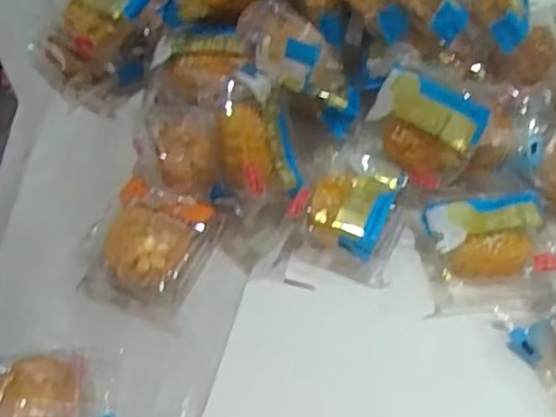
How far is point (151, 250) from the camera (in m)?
0.505
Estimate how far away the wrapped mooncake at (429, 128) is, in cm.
52.6
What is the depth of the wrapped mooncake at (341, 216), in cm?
53.6
